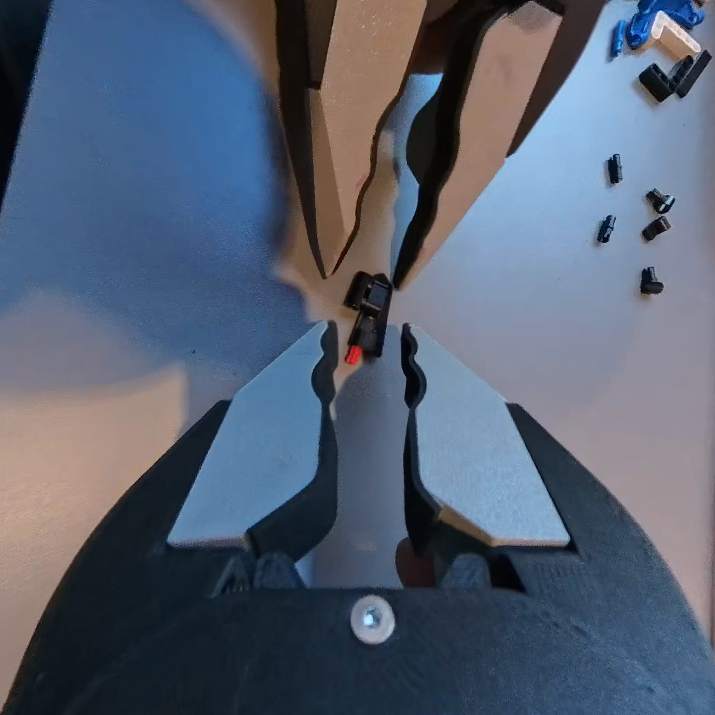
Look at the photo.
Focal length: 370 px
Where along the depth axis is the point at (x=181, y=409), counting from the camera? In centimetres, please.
14.4 cm.
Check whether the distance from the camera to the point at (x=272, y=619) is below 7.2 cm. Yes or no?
Yes.
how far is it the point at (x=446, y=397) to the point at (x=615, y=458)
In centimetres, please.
15.5 cm.
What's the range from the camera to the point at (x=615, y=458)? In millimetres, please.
191 mm.
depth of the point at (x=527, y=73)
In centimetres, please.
12.2 cm.
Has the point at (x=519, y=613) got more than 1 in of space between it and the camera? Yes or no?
Yes.
